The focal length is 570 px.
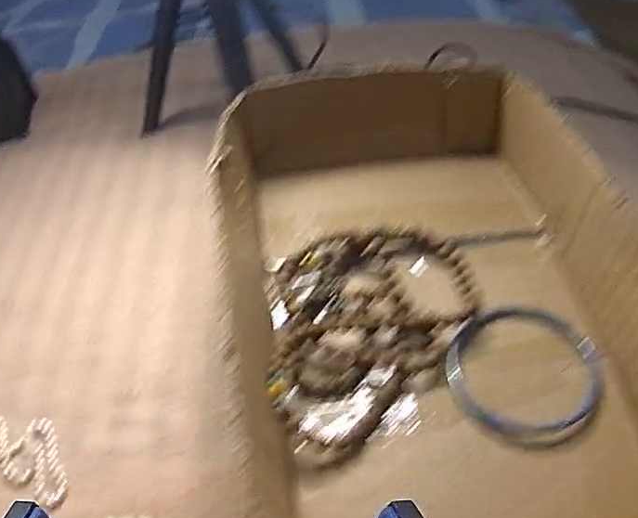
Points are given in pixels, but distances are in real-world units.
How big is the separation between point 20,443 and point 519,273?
260 mm

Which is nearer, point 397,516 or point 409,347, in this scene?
point 397,516

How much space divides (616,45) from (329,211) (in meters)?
1.28

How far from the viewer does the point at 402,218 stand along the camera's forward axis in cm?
30.9

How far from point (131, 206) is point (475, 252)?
0.21m

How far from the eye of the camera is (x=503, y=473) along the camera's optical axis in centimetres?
20.5

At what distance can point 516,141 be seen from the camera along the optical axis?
0.32 metres

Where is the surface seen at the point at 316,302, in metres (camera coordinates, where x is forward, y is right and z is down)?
(0.264, -0.001, 0.020)

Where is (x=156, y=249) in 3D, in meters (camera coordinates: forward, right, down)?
(0.316, -0.091, -0.007)

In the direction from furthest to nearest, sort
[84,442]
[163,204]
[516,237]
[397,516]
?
[163,204] → [516,237] → [84,442] → [397,516]

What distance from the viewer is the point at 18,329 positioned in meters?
0.28

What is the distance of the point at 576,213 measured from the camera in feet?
0.89

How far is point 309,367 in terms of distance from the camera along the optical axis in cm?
24.7

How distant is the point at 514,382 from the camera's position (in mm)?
236

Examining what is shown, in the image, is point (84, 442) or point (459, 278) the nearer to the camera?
point (84, 442)

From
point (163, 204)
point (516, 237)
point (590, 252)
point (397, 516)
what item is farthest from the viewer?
point (163, 204)

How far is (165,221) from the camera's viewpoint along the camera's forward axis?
1.090ft

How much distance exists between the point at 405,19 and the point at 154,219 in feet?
1.15

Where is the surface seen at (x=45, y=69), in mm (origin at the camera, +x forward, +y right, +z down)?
(539, -279, -215)

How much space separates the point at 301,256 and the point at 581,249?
0.467 feet

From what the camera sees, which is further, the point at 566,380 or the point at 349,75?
the point at 349,75

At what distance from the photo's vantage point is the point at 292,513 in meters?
0.20

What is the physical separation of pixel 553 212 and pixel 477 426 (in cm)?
13.3
